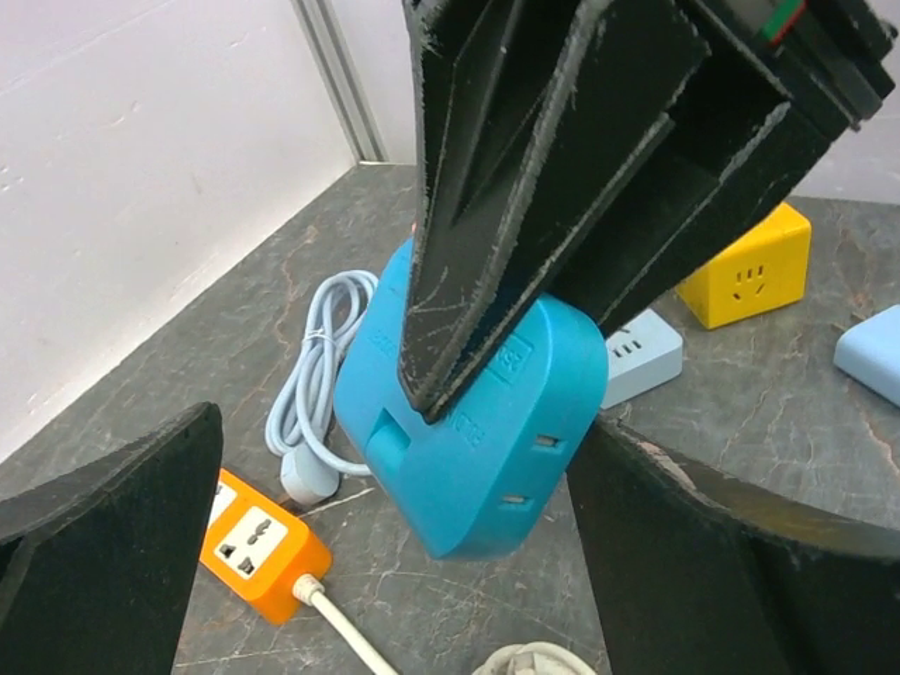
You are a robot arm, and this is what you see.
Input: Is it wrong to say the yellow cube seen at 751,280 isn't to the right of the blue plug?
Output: Yes.
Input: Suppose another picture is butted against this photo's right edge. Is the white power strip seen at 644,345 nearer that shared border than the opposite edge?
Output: Yes.
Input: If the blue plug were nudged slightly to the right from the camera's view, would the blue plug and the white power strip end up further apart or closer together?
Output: Closer together.
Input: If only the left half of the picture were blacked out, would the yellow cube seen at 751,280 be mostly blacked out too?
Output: No.
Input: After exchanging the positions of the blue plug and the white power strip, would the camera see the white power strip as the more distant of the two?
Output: No.
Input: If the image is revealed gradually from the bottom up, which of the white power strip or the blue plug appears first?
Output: The blue plug.
